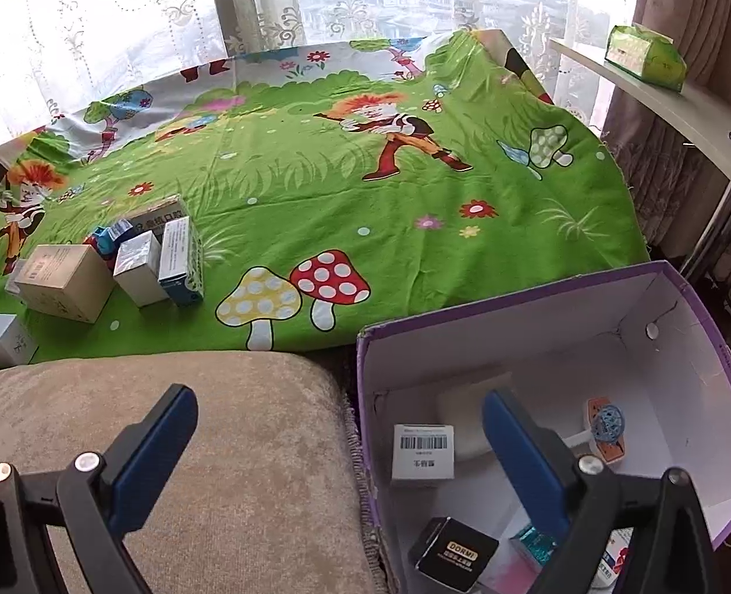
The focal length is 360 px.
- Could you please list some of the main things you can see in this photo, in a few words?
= Patterned sheet, curtains, small boxes, open bin, gripper
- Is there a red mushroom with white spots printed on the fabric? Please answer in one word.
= Yes
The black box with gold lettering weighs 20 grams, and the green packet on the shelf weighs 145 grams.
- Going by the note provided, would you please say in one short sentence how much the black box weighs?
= The black box weighs 20 grams.
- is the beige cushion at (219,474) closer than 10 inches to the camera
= Yes.
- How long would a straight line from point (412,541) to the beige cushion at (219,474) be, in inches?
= 7.1
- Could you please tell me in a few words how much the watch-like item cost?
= Can't tell from the photo
